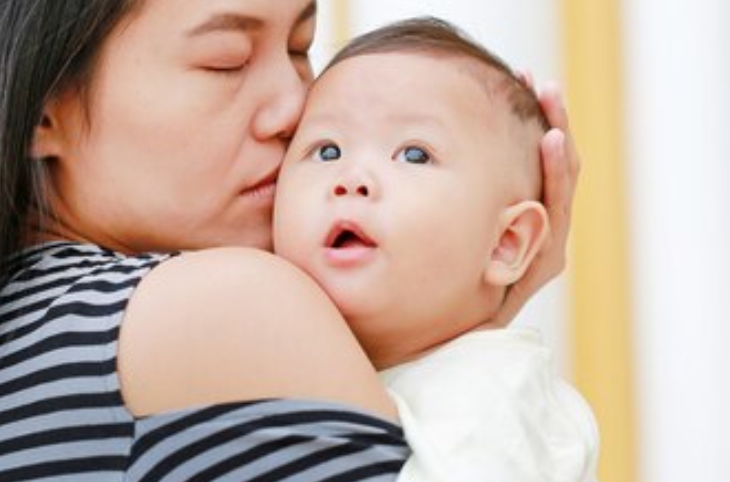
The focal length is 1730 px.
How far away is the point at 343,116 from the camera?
127 centimetres

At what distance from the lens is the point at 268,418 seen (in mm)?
1049

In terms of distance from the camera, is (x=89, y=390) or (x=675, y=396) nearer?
(x=89, y=390)

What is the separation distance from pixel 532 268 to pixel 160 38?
0.35 metres

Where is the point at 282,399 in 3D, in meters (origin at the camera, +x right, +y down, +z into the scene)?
(-0.05, 0.10, 1.06)

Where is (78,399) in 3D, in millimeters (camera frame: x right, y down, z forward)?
(-181, 100, 1092)

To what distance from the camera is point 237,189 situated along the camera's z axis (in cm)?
129

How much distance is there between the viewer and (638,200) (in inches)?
124

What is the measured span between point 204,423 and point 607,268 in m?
2.29

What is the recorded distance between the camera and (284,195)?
1259 mm

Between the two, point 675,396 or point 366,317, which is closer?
point 366,317

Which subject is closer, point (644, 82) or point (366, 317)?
point (366, 317)

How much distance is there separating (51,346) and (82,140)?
0.66ft

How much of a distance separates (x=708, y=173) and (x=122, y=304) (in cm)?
206

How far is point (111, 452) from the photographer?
108 cm

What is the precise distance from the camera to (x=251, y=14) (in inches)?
49.0

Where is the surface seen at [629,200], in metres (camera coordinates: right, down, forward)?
(0.49, -0.08, 3.23)

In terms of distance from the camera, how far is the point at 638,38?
313 centimetres

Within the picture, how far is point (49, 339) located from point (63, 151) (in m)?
0.20

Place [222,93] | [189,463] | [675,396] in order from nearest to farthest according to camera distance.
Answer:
[189,463] → [222,93] → [675,396]

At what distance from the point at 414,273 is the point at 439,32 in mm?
226

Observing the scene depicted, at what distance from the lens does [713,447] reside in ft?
9.83

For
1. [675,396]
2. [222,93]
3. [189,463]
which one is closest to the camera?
[189,463]
